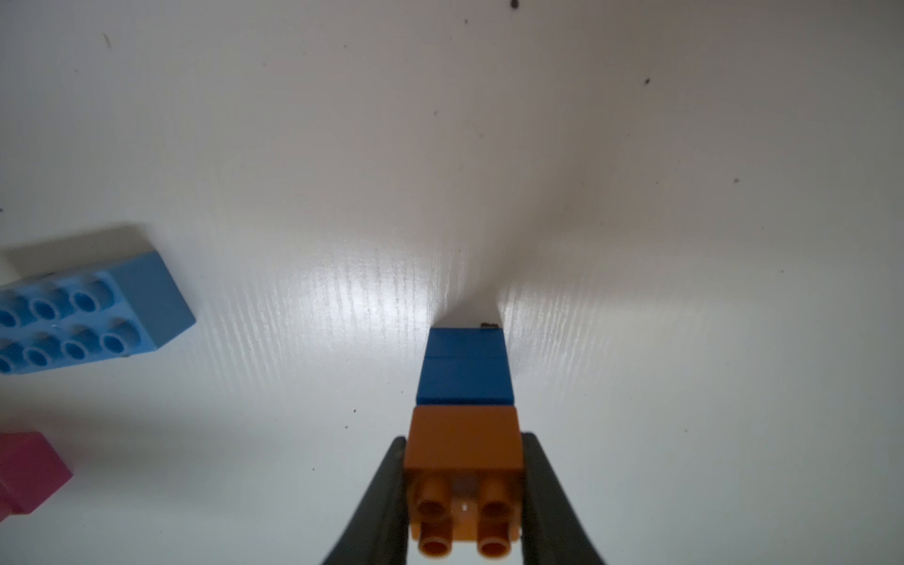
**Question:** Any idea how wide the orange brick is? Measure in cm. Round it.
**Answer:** 3 cm.

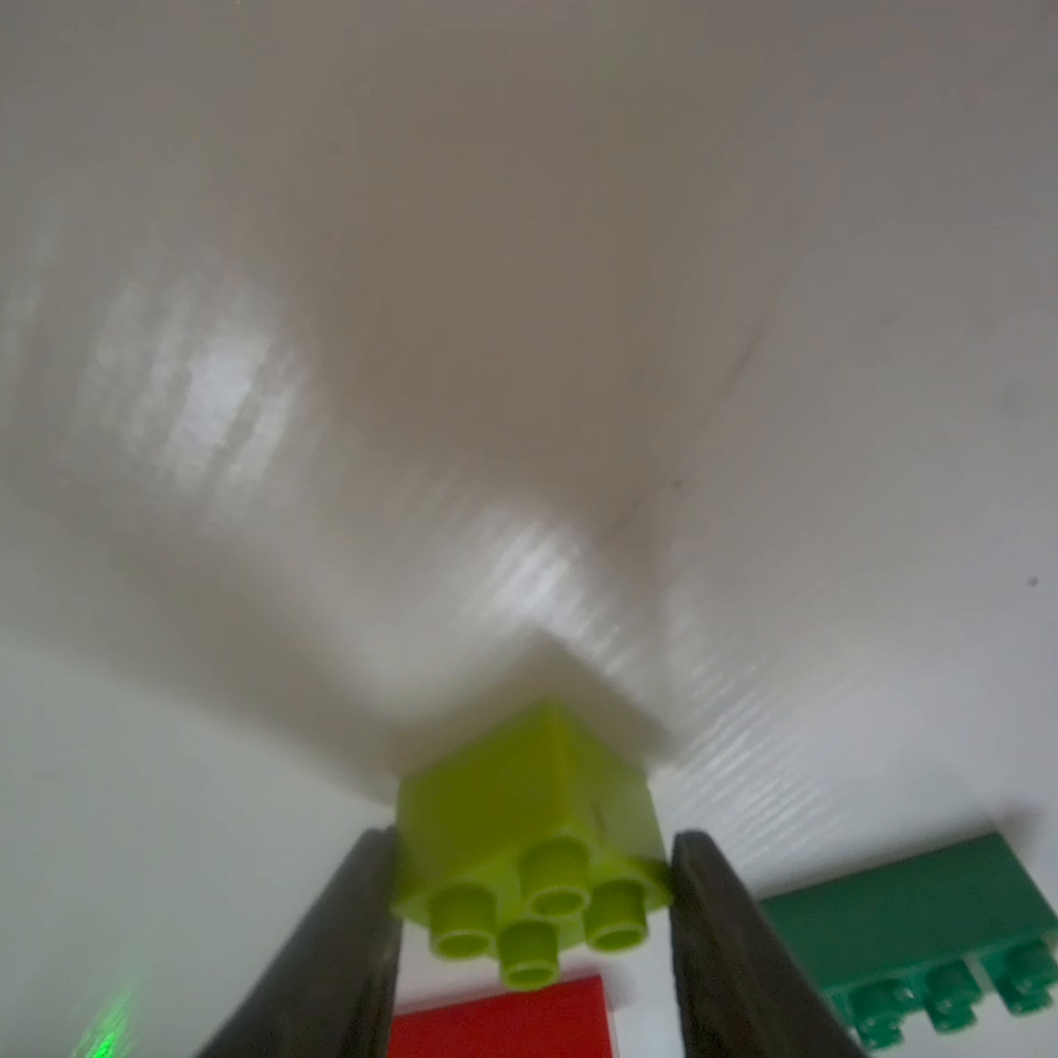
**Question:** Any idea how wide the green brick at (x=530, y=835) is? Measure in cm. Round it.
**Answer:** 4 cm.

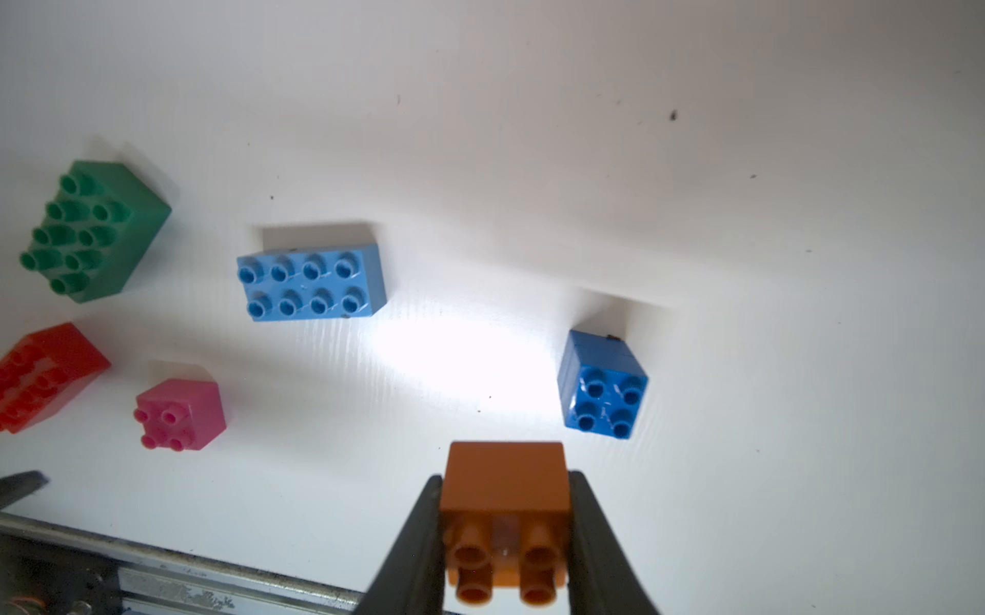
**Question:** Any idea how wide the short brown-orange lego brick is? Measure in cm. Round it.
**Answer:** 3 cm.

